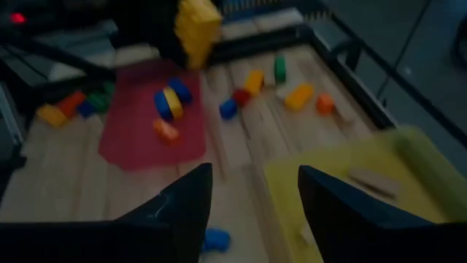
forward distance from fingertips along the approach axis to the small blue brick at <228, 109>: 37 cm.
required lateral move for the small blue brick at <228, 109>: Left.
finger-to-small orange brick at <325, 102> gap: 40 cm.
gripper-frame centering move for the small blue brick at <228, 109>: 3 cm to the left; 7 cm down.
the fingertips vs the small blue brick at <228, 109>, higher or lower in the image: Lower.
